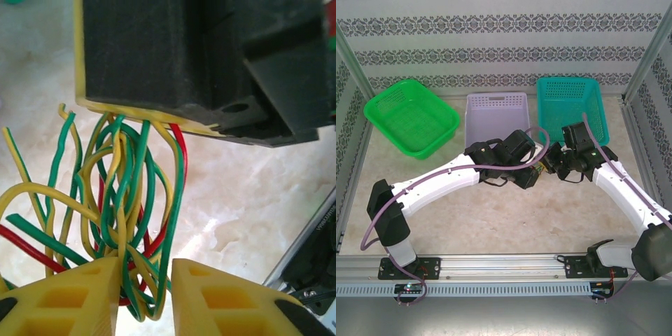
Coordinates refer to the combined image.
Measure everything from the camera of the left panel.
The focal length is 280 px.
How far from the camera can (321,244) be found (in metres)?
0.353

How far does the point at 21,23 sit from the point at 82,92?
0.261 metres

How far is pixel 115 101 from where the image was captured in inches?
2.83

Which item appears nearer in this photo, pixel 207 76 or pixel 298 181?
pixel 207 76

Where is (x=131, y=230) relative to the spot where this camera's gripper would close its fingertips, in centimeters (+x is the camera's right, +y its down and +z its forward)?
(-0.6, -1.2, 0.8)

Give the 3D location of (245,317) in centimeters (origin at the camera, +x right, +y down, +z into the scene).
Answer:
(1.7, 3.2, 6.0)

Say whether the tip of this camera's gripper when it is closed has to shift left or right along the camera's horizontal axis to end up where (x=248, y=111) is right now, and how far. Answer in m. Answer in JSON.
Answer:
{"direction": "right", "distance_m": 0.026}

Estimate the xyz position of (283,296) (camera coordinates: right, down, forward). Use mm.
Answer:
(28, 31, 69)

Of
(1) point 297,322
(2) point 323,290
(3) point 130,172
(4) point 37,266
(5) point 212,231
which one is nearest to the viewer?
(1) point 297,322

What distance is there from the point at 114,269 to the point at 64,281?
16 mm

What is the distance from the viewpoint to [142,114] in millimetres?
81

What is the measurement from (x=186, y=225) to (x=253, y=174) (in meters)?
0.106

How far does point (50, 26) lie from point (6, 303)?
0.978ft

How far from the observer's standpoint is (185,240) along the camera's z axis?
0.302 meters

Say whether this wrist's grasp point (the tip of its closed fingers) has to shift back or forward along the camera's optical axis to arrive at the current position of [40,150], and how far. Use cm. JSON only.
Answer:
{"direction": "forward", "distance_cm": 16.9}

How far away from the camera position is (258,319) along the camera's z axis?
6.0cm

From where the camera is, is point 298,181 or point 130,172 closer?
point 130,172

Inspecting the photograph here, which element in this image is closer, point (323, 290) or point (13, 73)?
point (13, 73)

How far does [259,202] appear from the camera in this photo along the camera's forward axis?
1.116 feet

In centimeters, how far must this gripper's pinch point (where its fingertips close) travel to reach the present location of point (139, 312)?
1.9

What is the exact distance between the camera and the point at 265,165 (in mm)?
349

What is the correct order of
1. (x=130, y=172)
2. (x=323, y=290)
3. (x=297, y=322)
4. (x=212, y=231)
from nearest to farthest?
(x=297, y=322), (x=130, y=172), (x=212, y=231), (x=323, y=290)

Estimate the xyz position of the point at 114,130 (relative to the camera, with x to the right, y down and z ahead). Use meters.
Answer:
(-0.020, -0.014, 0.100)

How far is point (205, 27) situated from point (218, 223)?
0.901ft

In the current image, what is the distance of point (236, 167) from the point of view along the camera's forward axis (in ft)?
1.099

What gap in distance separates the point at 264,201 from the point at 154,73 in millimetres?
308

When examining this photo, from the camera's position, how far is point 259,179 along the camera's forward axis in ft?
1.129
